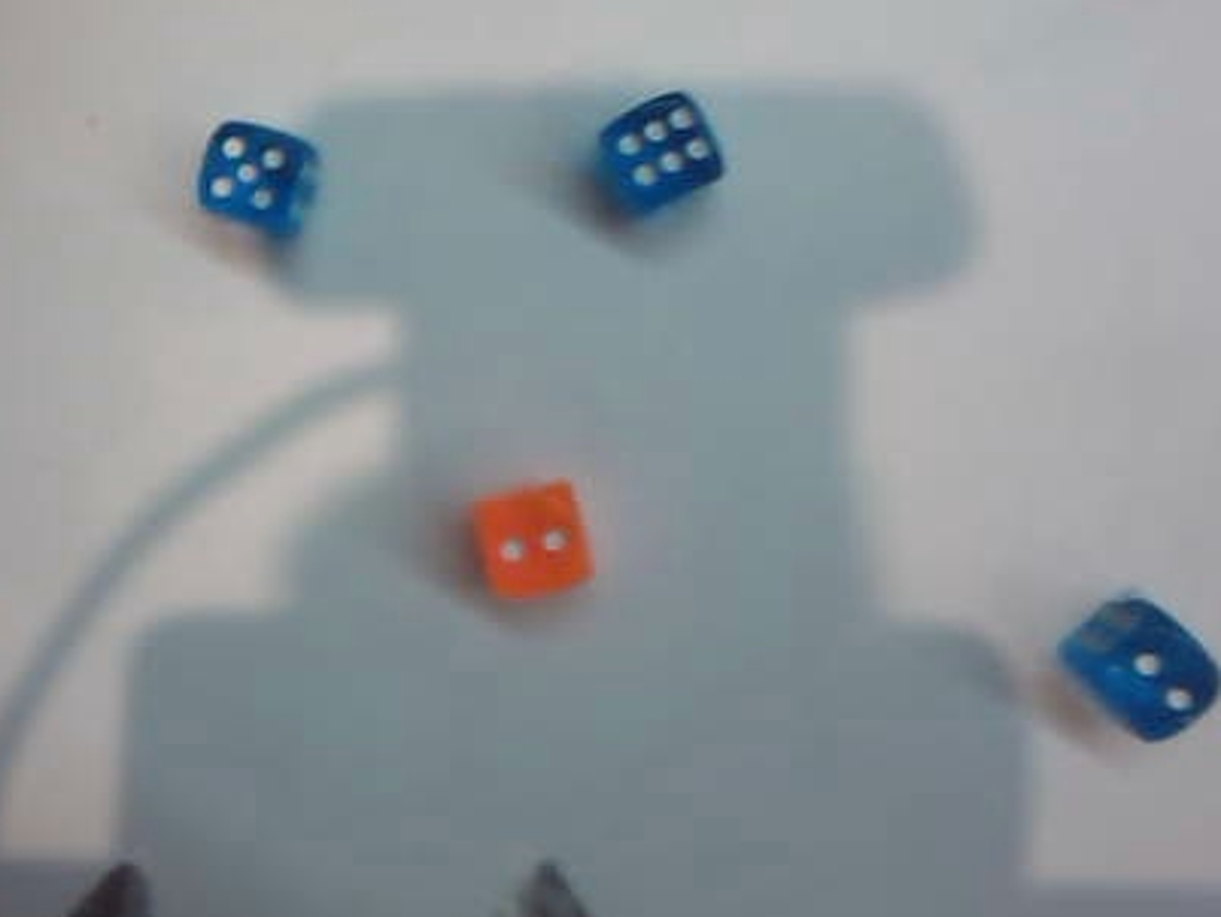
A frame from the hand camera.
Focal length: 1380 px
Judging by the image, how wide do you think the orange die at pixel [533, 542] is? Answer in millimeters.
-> 13 mm.
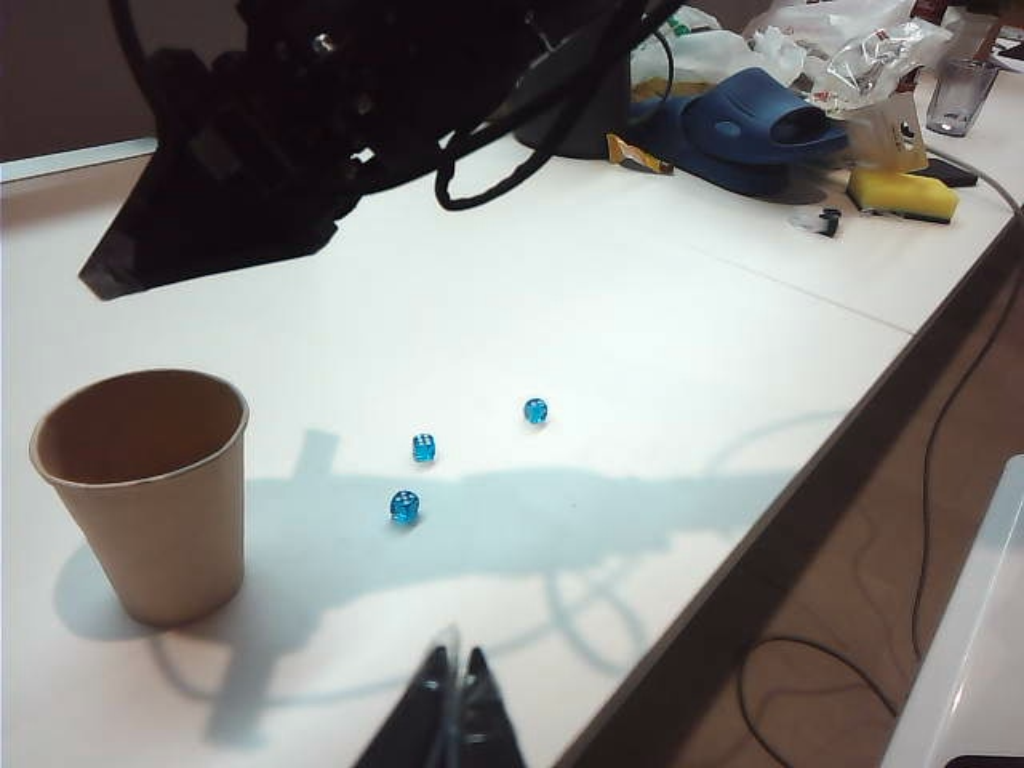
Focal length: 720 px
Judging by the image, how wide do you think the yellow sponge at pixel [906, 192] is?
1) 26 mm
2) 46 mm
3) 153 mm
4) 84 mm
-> 2)
